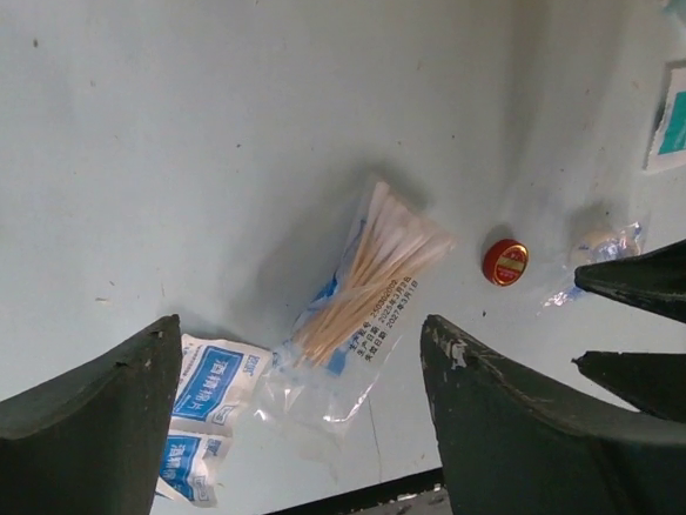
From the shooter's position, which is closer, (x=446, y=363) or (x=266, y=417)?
(x=446, y=363)

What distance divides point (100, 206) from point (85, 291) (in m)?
0.033

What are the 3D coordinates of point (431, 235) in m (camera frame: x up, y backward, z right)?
(0.010, -0.228, 0.039)

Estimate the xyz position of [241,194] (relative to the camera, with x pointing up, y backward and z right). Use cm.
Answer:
(2.5, -19.9, -4.1)

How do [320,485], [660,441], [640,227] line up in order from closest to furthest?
[660,441]
[320,485]
[640,227]

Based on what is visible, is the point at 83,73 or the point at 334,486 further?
the point at 334,486

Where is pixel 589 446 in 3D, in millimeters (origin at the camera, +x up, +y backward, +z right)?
(-23, -63, 30)

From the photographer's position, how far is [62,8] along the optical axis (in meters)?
0.149

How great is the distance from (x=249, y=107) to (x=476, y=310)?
0.567 ft

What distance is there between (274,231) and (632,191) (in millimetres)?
229

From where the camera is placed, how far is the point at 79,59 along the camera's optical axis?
6.12 inches

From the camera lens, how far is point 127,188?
17.7 centimetres

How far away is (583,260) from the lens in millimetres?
318

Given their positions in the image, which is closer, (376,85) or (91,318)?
(91,318)

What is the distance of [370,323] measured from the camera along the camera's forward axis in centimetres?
21.5

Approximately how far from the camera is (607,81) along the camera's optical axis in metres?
0.272

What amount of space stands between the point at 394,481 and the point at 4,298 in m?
0.243

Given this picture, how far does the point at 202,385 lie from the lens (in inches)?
8.56

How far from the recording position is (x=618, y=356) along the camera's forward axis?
0.261 m

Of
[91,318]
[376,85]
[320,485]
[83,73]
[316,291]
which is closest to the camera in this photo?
[83,73]

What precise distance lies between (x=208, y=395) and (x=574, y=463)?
18.3cm

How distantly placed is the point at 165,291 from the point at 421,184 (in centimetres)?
12.4

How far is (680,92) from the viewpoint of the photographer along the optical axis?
296mm
